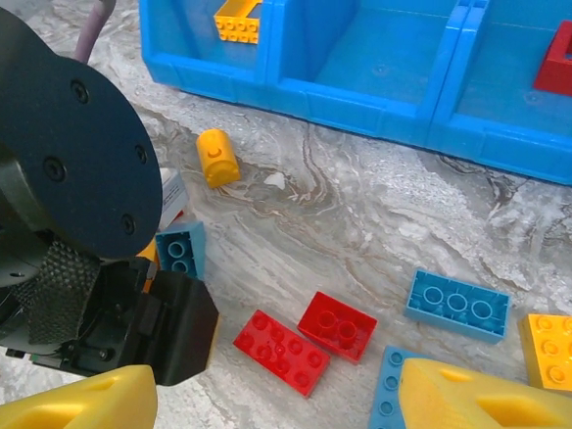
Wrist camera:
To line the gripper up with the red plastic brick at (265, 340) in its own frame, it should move 0.5 cm left and 11.3 cm down.
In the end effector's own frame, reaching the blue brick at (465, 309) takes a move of 13.3 cm right, 8.7 cm down and 14.7 cm forward.
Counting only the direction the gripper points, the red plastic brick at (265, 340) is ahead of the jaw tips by 14.7 cm.
